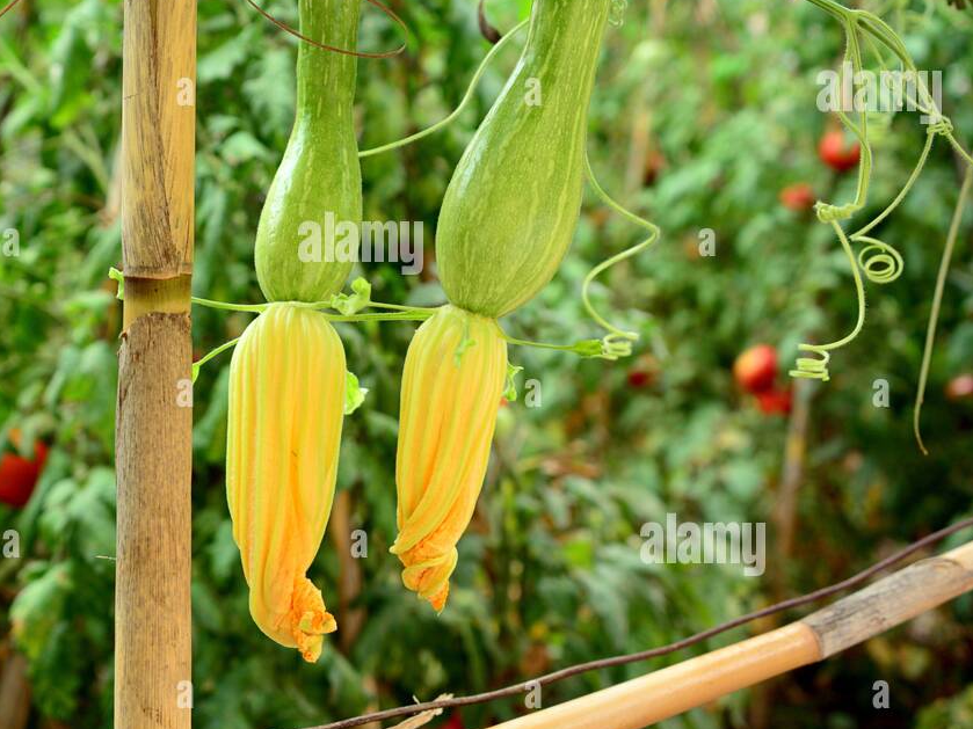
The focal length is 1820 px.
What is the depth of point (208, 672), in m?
1.24
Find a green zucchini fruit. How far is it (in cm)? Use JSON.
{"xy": [317, 118], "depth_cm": 69.3}
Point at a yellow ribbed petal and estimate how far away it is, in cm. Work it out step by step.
Position in the image: (285, 466)
Edges: (283, 644), (285, 306)
Size in the image = √((285 - 283)² + (644 - 306)²) = 338 px
Real size ≈ 12.1 cm
Depth = focal length × real size / size in the image = 1820 × 12.1 / 338 = 65.2 cm
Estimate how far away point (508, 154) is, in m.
0.64
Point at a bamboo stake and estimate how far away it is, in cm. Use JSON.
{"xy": [153, 311], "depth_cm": 68.8}
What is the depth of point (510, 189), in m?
0.63
